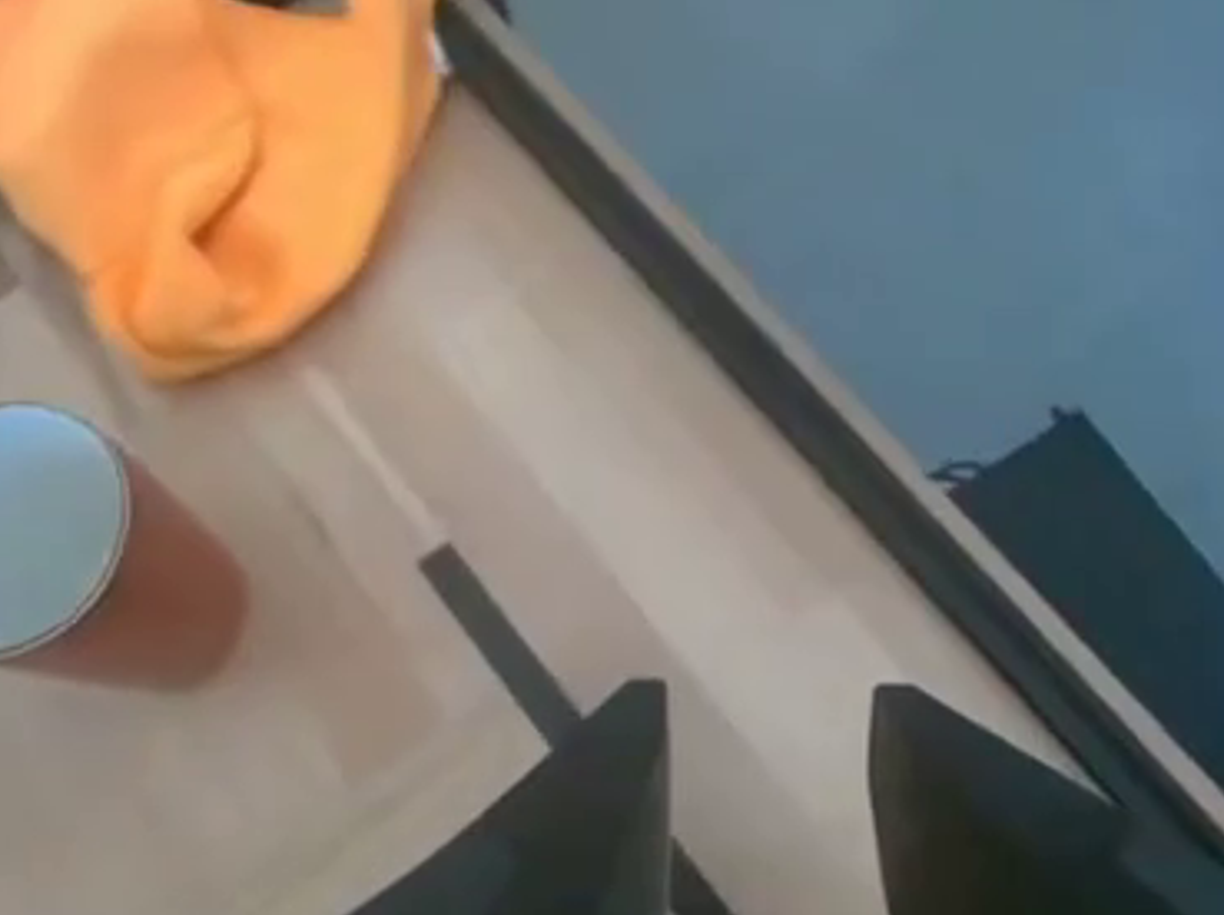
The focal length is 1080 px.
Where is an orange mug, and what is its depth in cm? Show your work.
Position in the image: (51, 568)
Endpoints: (35, 667), (82, 420)
Apparent size = sqrt((82 - 35)^2 + (667 - 420)^2) = 251 px
Actual size ≈ 8.7 cm
Distance = focal length * actual size / apparent size = 1080 * 8.7 / 251 = 37.4 cm
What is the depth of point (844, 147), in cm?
159.5
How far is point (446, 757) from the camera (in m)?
0.45
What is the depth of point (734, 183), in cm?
158.8
